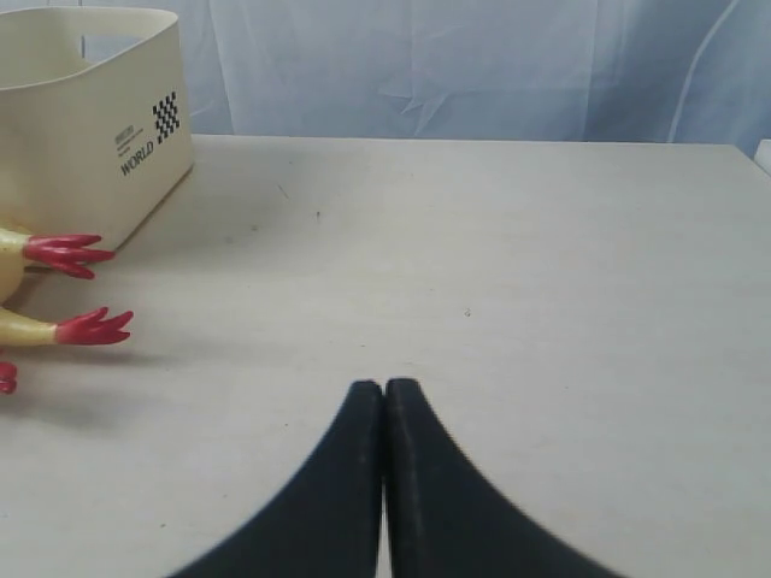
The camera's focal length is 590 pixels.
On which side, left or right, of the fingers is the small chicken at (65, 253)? Left
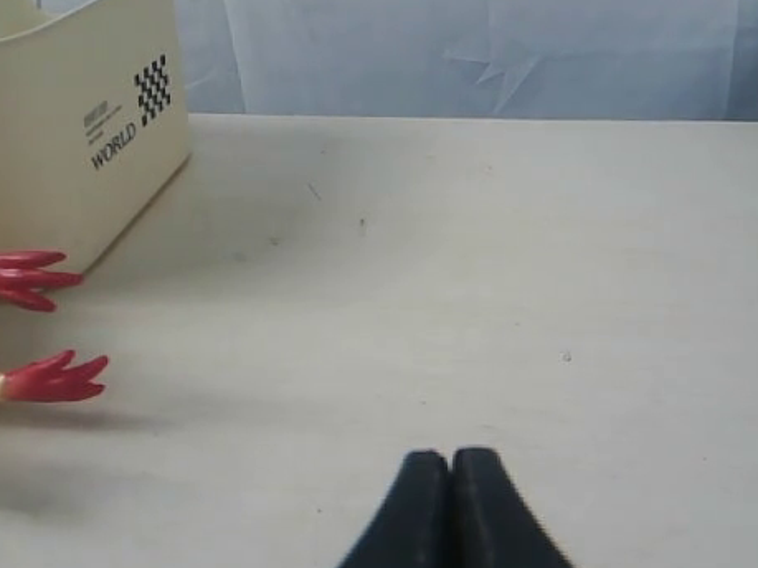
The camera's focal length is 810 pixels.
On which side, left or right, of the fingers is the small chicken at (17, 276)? Left
